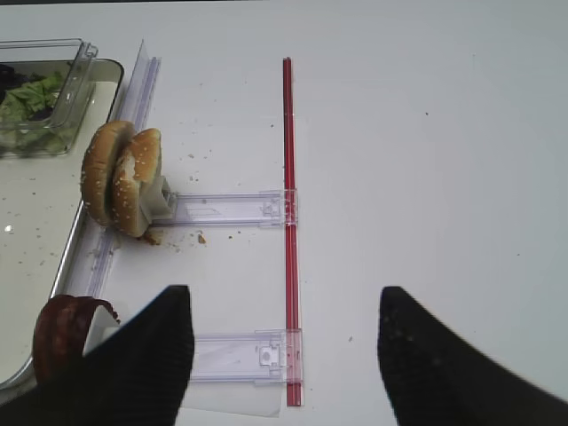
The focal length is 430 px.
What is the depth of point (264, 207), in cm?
40.8
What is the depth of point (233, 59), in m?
0.541
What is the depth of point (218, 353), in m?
0.329
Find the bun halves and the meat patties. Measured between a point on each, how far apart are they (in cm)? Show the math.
Bun halves: at (121, 177), depth ≈ 33.0 cm
Meat patties: at (63, 328), depth ≈ 27.7 cm
Difference in the image plane ≈ 10.0 cm
Depth difference = 33.0 − 27.7 = 5.3 cm
Straight-line distance = √(difference in the image plane² + depth difference²) = √(10.0² + 5.3²) = 11.3 cm
